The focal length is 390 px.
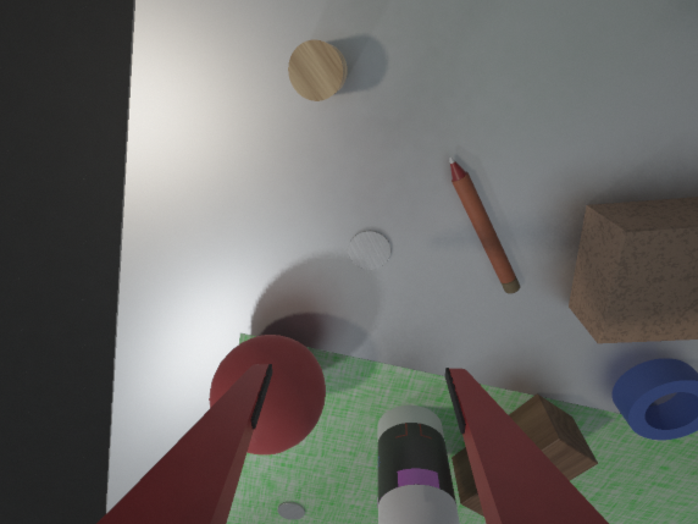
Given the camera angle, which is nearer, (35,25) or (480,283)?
(480,283)

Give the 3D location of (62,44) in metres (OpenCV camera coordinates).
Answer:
(-0.562, -0.427, 0.774)

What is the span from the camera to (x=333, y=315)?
0.24 metres

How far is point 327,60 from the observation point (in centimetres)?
15.6

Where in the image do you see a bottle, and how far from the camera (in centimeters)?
(415, 485), 22.1 centimeters

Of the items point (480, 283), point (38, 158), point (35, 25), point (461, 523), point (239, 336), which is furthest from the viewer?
point (38, 158)

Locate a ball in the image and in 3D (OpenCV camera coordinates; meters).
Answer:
(286, 390), at (-0.032, 0.067, 0.202)

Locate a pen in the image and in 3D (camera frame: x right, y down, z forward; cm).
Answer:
[483,227], at (7.0, -1.8, 20.2)

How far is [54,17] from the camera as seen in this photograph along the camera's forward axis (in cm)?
75.4

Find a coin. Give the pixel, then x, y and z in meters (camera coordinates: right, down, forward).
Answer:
(291, 511), at (-0.049, 0.214, 0.335)

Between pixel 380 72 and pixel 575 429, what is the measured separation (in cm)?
25.0

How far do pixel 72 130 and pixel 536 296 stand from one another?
0.99m

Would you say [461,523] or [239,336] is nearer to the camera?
[239,336]

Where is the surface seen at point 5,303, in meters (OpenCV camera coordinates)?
(-0.939, 0.114, 1.073)

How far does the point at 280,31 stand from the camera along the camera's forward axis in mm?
176

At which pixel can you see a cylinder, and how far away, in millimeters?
[316,70], 158 millimeters

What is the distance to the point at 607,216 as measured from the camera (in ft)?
0.61

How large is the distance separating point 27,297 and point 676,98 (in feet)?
4.45

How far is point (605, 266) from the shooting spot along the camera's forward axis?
187mm

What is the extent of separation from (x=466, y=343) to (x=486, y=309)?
2.7 cm

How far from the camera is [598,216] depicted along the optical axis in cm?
19.1

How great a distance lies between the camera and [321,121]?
0.631 ft
